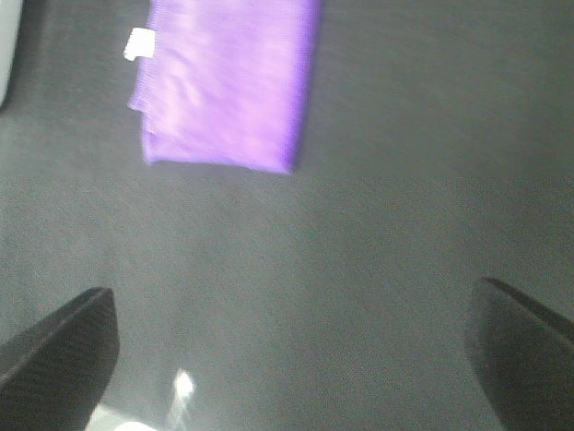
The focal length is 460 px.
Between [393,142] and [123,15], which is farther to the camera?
[123,15]

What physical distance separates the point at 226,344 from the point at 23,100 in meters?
0.327

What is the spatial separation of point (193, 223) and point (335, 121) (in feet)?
0.495

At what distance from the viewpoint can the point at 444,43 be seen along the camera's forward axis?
1.048ft

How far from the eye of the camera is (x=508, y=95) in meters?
0.305

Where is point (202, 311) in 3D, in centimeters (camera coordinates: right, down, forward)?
(-7.2, 8.2, 39.8)

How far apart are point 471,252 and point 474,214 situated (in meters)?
0.026

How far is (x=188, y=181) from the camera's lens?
0.400 meters

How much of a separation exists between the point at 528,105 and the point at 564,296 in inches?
4.88

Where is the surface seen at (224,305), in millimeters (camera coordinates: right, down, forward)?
(-52, 75, 389)

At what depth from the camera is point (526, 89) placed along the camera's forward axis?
301 mm

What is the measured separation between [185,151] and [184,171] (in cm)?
1.7

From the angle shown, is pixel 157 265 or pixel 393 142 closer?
pixel 393 142

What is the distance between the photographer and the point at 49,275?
0.464m

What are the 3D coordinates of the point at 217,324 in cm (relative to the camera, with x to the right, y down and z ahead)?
(-5.8, 9.1, 39.2)

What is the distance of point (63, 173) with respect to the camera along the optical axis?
45.4 cm

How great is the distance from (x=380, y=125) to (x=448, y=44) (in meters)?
0.071

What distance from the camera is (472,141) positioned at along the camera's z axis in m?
0.314

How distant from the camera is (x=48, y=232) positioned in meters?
0.463

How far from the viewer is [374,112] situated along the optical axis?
338 millimetres

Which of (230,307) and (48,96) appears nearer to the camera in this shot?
(230,307)
